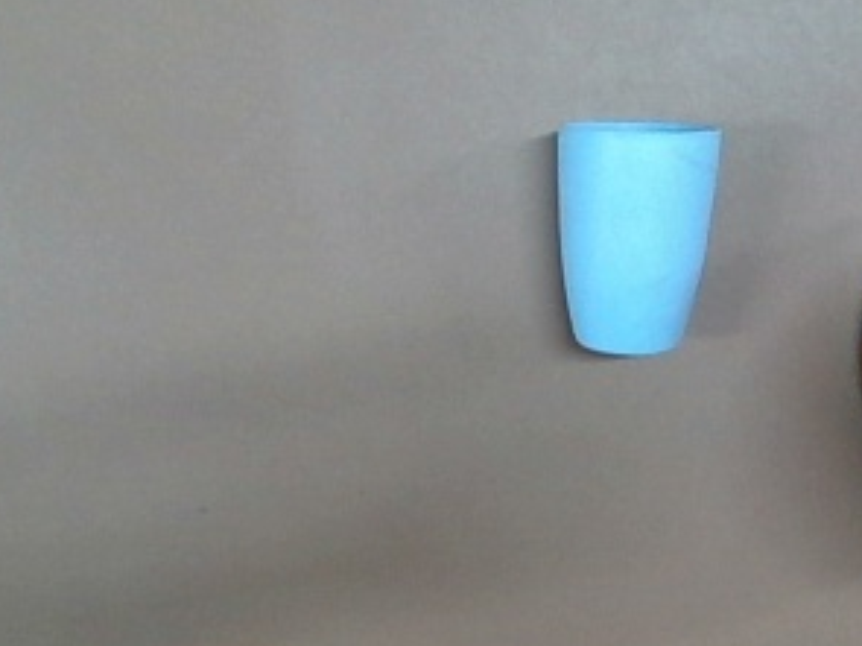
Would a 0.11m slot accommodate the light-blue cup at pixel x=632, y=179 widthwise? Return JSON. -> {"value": true}
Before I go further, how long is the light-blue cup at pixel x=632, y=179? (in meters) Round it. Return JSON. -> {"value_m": 0.11}
